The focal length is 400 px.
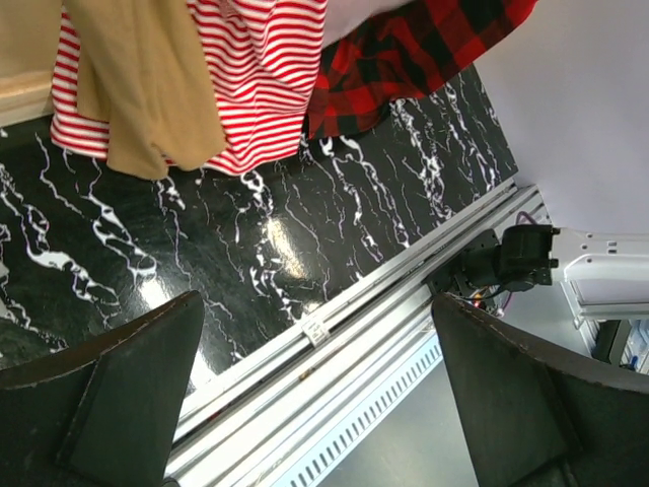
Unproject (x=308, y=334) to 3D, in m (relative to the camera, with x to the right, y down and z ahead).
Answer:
(-0.021, 0.106, 0.482)

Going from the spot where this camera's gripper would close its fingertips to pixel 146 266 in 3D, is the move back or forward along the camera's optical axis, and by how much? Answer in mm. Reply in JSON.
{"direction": "forward", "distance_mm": 244}

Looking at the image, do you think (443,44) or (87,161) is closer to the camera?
(87,161)

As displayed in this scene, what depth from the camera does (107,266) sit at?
1.229 ft

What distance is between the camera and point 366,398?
50.9 cm

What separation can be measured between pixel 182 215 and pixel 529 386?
0.396 meters

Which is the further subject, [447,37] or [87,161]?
[447,37]

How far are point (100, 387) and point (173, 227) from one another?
1.172ft

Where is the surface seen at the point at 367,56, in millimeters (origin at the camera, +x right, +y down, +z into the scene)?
(59, -270, 557)

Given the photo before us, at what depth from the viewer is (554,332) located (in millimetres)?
775

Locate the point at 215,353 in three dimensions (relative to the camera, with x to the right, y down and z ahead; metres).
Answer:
(-0.117, 0.112, 0.416)

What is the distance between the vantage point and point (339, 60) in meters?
0.518

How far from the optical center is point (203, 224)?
17.00 inches

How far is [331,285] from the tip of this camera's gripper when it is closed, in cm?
36.2

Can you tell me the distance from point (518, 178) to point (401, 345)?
1.653 ft

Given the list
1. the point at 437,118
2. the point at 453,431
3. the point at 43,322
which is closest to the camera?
the point at 43,322

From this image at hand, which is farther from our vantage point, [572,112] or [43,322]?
[572,112]

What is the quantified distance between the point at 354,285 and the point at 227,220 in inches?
7.46

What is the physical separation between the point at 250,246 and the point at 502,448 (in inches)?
15.34

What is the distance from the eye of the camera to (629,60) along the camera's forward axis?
2.078 ft

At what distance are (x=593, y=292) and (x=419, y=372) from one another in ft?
1.704

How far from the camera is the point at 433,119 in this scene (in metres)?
0.681

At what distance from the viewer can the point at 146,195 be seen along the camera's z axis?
404 millimetres

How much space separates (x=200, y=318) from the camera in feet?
0.476

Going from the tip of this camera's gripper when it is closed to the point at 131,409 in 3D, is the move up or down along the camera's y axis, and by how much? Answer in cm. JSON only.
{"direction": "down", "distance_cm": 1.9}

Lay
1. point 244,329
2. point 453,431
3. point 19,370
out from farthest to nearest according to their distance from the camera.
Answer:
point 453,431 > point 244,329 > point 19,370

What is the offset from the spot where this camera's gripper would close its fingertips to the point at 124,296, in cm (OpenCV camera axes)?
(-19.2, 2.8, 22.9)
